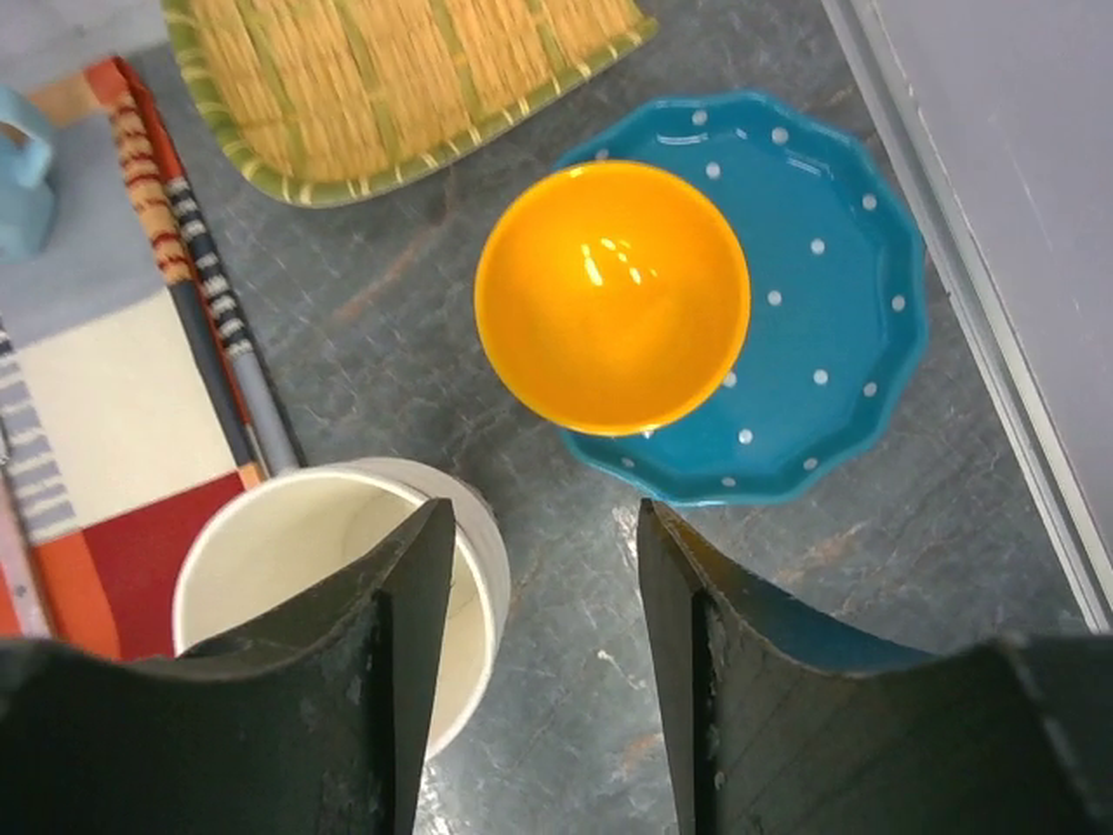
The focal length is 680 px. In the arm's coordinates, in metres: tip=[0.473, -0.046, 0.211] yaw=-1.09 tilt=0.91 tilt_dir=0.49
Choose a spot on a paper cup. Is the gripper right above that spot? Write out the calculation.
Paper cup: at (296, 529)
Where the gripper would land: (553, 476)
Offset right in the image ≈ -0.089 m
Offset up in the image ≈ -0.013 m
Image right, in the arm's axes = (cos(yaw), sin(yaw)) = (cos(-1.09), sin(-1.09)) = (0.462, -0.887)
Image up, in the arm's axes = (-sin(yaw), cos(yaw)) = (0.887, 0.462)
Move = offset right × image right + offset up × image up = -0.089 × (0.462, -0.887) + (-0.013) × (0.887, 0.462) = (-0.053, 0.073) m
New position = tip + move = (0.473, -0.046) + (-0.053, 0.073) = (0.420, 0.027) m
Distance to move = √((-0.053)² + 0.073²) = 0.090 m
Lined up (within 0.02 m)? 0.090 ≥ 0.02, so no
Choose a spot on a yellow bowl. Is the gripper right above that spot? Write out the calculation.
Yellow bowl: at (613, 282)
Where the gripper would land: (553, 476)
Offset right in the image ≈ 0.027 m
Offset up in the image ≈ 0.089 m
Image right, in the arm's axes = (cos(yaw), sin(yaw)) = (cos(-1.09), sin(-1.09)) = (0.462, -0.887)
Image up, in the arm's axes = (-sin(yaw), cos(yaw)) = (0.887, 0.462)
Move = offset right × image right + offset up × image up = 0.027 × (0.462, -0.887) + 0.089 × (0.887, 0.462) = (0.091, 0.017) m
New position = tip + move = (0.473, -0.046) + (0.091, 0.017) = (0.564, -0.029) m
Distance to move = √(0.091² + 0.017²) = 0.093 m
Lined up (within 0.02 m)? 0.093 ≥ 0.02, so no
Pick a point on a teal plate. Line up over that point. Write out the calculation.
Teal plate: at (832, 244)
Where the gripper would land: (553, 476)
Offset right in the image ≈ 0.137 m
Offset up in the image ≈ 0.114 m
Image right, in the arm's axes = (cos(yaw), sin(yaw)) = (cos(-1.09), sin(-1.09)) = (0.462, -0.887)
Image up, in the arm's axes = (-sin(yaw), cos(yaw)) = (0.887, 0.462)
Move = offset right × image right + offset up × image up = 0.137 × (0.462, -0.887) + 0.114 × (0.887, 0.462) = (0.164, -0.069) m
New position = tip + move = (0.473, -0.046) + (0.164, -0.069) = (0.637, -0.115) m
Distance to move = √(0.164² + (-0.069)²) = 0.178 m
Lined up to begin with (within 0.02 m)? 0.178 ≥ 0.02, so no
